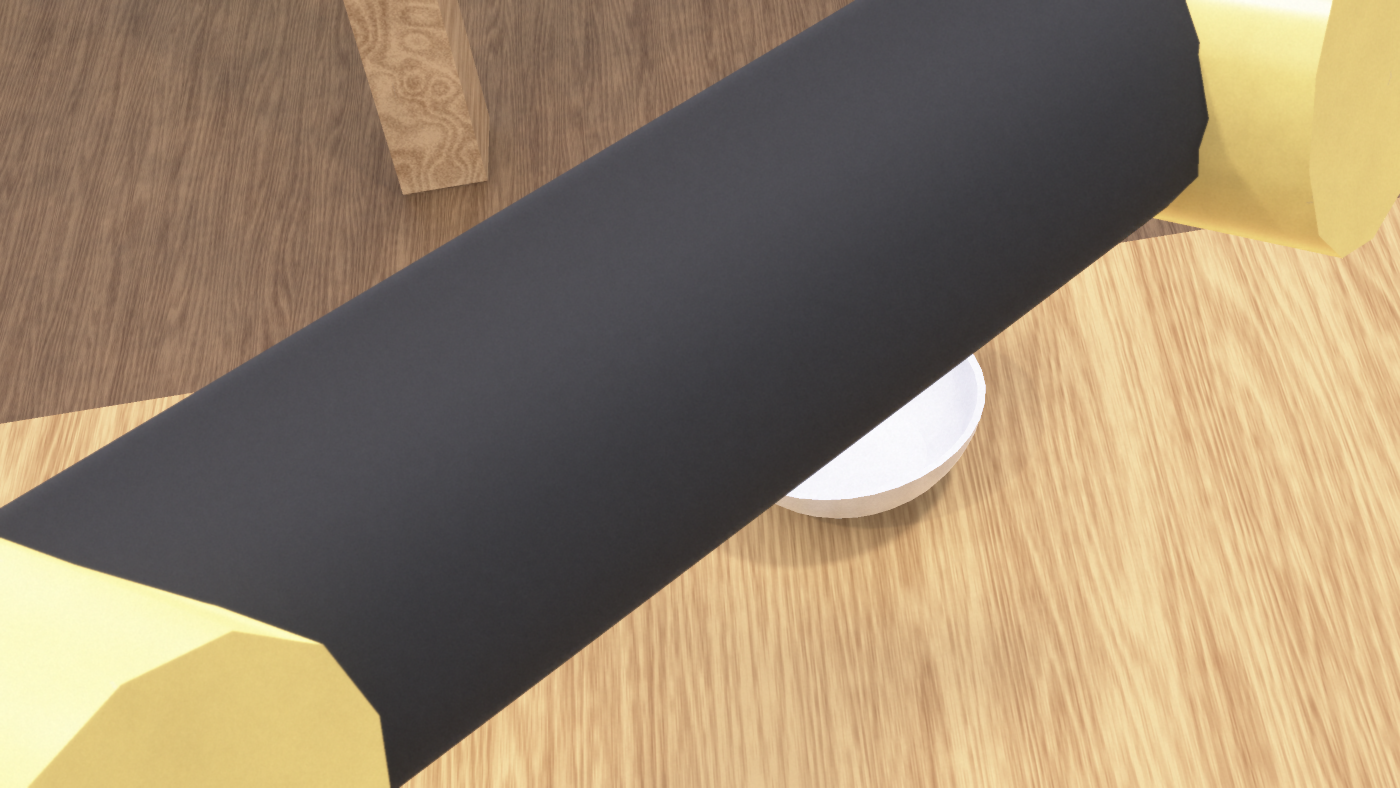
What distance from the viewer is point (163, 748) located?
0.349 meters

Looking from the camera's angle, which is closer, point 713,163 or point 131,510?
point 131,510

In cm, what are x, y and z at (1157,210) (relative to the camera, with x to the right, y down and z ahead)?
(10.0, -4.0, 55.7)

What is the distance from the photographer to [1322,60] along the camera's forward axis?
0.526 meters

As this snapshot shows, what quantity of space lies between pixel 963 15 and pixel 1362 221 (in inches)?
4.87

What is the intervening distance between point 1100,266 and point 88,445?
1.436ft

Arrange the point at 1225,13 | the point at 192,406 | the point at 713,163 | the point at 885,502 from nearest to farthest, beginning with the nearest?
the point at 192,406, the point at 713,163, the point at 1225,13, the point at 885,502

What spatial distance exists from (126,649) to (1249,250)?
779mm

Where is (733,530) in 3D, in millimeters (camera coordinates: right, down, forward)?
(6, 25, 474)

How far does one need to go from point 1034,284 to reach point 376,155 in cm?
185.8

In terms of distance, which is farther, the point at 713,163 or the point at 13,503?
the point at 713,163

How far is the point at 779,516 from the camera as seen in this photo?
3.239ft

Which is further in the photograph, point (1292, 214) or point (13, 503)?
point (1292, 214)

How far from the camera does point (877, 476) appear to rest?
989 mm

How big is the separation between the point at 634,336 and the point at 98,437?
2.302 ft

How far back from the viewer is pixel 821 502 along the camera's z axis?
3.091 ft

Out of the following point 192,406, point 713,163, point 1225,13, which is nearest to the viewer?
point 192,406

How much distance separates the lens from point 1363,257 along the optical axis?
104.3 centimetres

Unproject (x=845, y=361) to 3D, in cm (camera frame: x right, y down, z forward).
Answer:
(2.7, -0.6, 47.0)

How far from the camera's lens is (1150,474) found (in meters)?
0.970

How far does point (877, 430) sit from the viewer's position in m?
1.009

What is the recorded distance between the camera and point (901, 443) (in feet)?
3.283

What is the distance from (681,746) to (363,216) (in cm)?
141.1
